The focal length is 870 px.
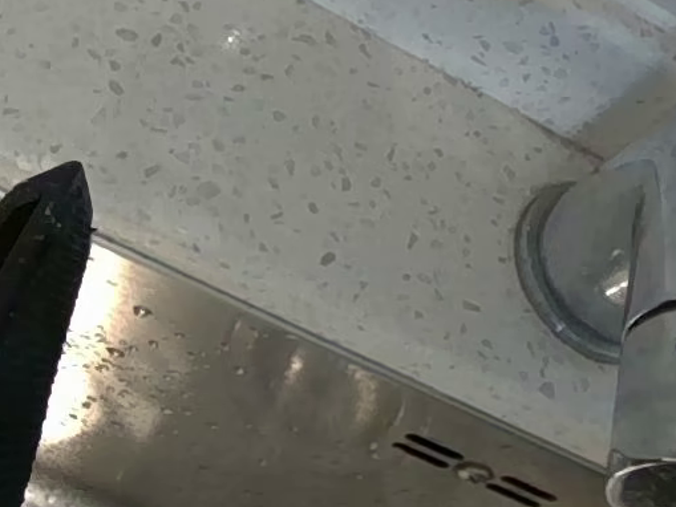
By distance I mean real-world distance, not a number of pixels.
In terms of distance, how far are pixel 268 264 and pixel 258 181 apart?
2.1 cm

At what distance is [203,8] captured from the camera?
212 mm

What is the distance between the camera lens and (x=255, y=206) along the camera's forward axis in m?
0.198

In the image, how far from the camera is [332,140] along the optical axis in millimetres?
213

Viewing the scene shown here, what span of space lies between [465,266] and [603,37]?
7.6 cm

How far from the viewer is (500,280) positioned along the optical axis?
0.711ft

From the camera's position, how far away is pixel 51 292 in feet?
0.329

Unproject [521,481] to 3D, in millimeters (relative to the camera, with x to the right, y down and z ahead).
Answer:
(49, 61, 233)

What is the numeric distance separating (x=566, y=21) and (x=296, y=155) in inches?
3.38

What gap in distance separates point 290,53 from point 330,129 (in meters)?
0.023

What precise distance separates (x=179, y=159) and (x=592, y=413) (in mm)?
117

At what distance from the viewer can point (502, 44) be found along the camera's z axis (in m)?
0.236

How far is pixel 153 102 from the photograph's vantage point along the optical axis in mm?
197

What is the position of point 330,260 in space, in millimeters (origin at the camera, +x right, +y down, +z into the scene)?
(-2, 1, 201)

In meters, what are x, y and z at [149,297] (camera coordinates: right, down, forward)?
(-0.043, 0.010, 0.199)

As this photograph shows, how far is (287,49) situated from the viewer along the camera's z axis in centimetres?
21.8

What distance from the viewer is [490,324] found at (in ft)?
0.693

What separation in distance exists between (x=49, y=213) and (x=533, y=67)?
6.61 inches
